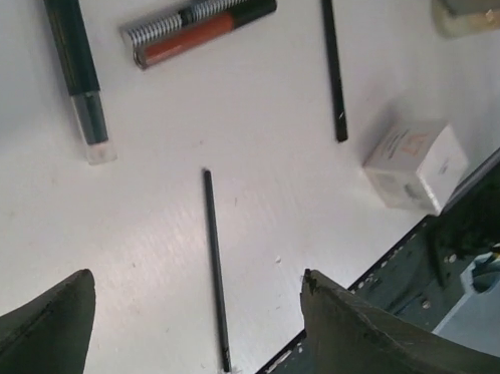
If x runs from the photo's left edge rightward, is the thin black brush at 216,275's x minus the black pencil at 332,64's x positive?
no
If I stand where the camera is, which way do I move my hand to go from the black pencil at 332,64 to the red lip gloss at 206,29, right or left?
left
If an object at the centre and the white box at 415,166 were listed from left to right, would the white box at 415,166 be listed before or after the centre object?
after
